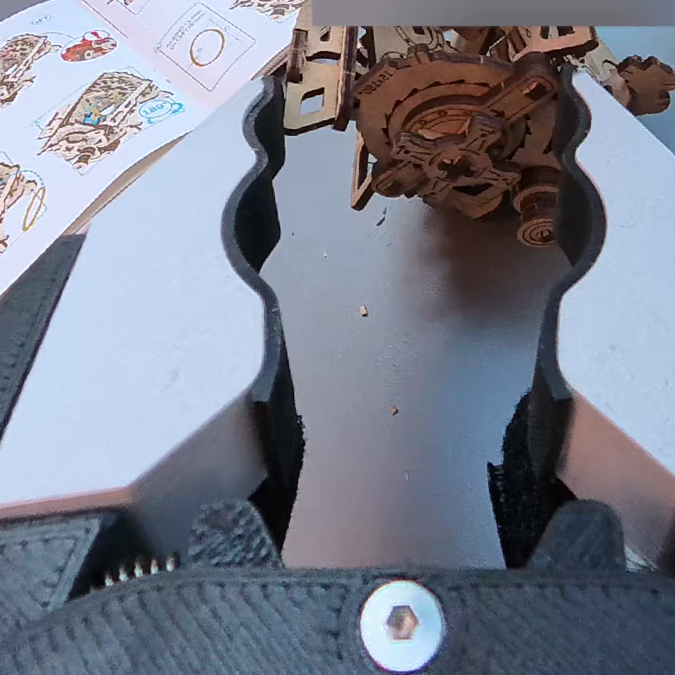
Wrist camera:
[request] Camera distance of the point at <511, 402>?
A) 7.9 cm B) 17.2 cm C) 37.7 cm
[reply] B
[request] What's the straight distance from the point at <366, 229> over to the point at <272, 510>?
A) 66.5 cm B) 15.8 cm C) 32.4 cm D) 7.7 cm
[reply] D
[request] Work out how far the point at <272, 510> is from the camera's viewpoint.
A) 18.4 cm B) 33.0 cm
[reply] A
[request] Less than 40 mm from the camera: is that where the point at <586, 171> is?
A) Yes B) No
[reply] B
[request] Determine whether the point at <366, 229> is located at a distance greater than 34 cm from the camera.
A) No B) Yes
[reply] A
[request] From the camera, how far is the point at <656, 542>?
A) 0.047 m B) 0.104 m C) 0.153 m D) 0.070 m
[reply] D
